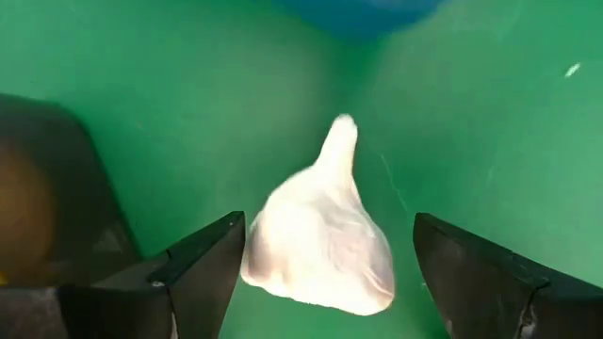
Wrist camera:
camera-nearest of pixel (520, 300) and pixel (549, 76) - Pixel (520, 300)
pixel (514, 208) observed depth - 138 mm
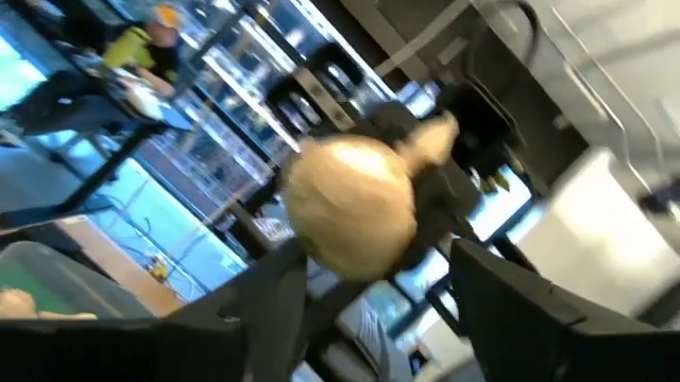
camera-nearest of pixel (207, 145) and pixel (45, 84) - Pixel (45, 84)
pixel (201, 162) observed depth - 2852 mm
